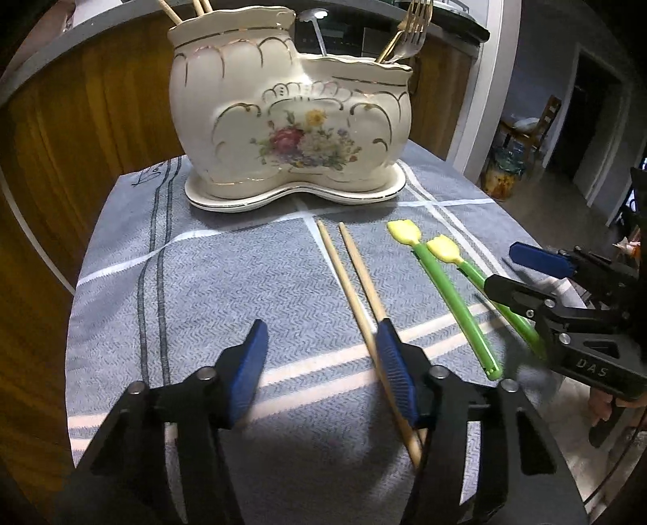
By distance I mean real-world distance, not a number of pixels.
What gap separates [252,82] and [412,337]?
167 millimetres

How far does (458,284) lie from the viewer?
0.504ft

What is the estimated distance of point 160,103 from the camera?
0.310m

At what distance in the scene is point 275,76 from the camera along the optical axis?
4.33 inches

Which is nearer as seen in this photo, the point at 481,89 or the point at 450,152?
the point at 481,89

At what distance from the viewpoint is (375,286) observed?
151 millimetres

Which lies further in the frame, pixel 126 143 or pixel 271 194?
pixel 126 143

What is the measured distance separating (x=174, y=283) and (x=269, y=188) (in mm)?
94

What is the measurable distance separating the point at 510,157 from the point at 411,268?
1531 mm

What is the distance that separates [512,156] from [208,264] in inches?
66.35

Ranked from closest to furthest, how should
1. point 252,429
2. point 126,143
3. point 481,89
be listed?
point 252,429
point 126,143
point 481,89

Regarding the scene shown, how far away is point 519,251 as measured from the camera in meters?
0.152

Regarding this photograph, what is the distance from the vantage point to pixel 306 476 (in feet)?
0.262

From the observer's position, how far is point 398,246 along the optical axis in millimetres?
175

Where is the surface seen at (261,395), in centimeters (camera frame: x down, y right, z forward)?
(6.2, -2.8, 10.5)

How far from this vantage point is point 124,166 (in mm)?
344

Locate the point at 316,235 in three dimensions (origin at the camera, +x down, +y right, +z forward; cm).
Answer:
(-2.1, -0.3, 17.9)

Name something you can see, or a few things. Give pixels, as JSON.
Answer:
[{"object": "doorway", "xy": [590, 134]}]
